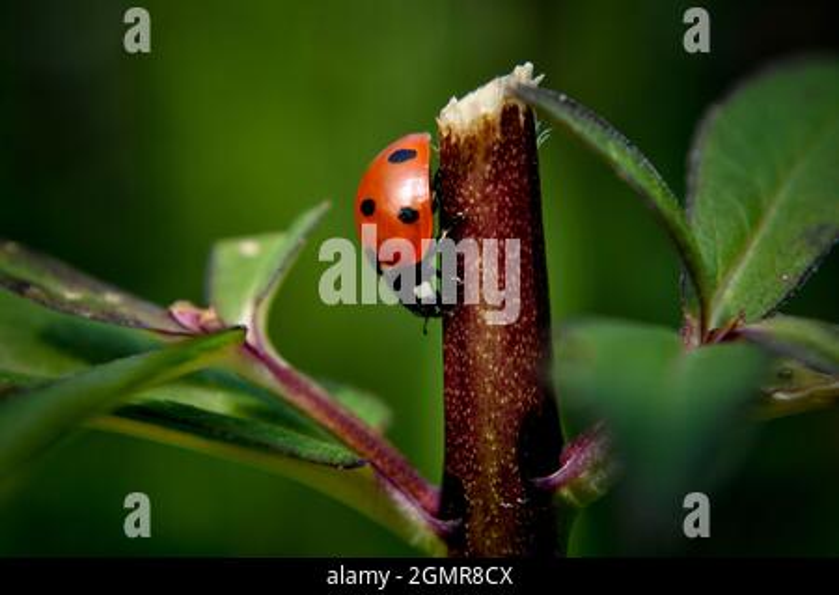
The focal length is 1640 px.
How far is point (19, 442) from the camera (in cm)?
5.5
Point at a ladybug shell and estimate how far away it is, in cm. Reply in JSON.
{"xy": [398, 196], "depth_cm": 7.9}
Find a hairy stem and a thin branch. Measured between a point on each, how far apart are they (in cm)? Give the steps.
Hairy stem: pixel (487, 351), depth ≈ 6.3 cm
Thin branch: pixel (342, 426), depth ≈ 6.7 cm
Gap in the image plane ≈ 0.7 cm
Depth gap = 6.7 - 6.3 = 0.4 cm
Distance = sqrt(gap in the image plane^2 + depth gap^2) = sqrt(0.7^2 + 0.4^2) = 0.8 cm
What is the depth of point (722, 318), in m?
0.061
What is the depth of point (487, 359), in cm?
6.3
